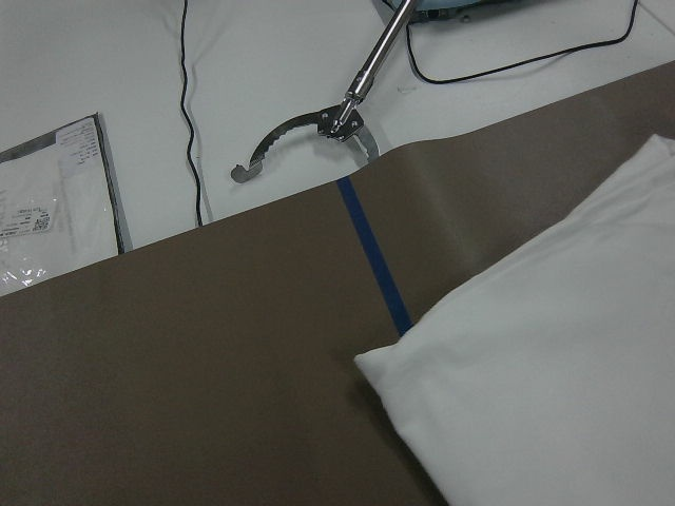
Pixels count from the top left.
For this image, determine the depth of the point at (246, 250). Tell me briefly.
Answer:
The point at (246, 250) sits about 0.351 metres away.
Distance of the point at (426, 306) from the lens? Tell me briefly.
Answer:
0.307 metres from the camera.
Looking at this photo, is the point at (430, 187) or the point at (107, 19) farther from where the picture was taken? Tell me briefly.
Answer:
The point at (107, 19) is deeper.
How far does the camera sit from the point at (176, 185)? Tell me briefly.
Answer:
Depth: 0.537 metres.
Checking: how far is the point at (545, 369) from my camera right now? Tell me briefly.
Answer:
Maybe 0.277 metres.
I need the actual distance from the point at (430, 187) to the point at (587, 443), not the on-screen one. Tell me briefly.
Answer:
Straight line: 0.186 metres.
